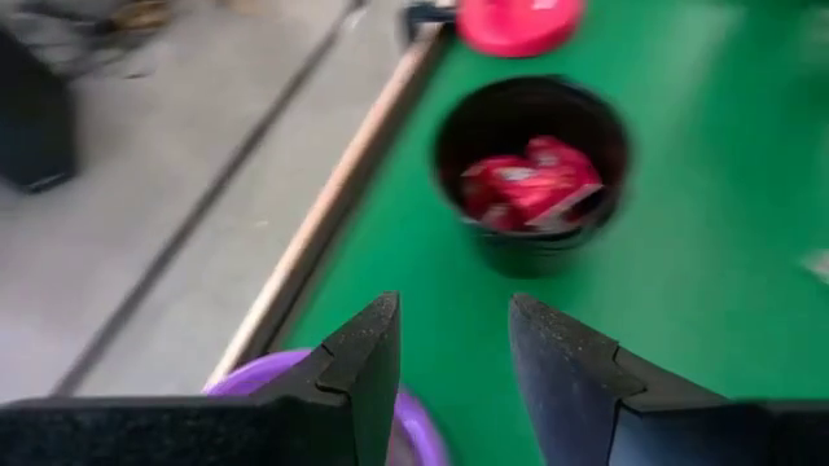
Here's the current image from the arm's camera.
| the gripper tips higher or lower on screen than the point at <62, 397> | higher |
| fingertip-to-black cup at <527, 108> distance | 29 cm |
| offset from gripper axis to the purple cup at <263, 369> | 10 cm left, 10 cm down |
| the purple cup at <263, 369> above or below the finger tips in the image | below |
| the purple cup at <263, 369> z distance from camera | 24 cm |
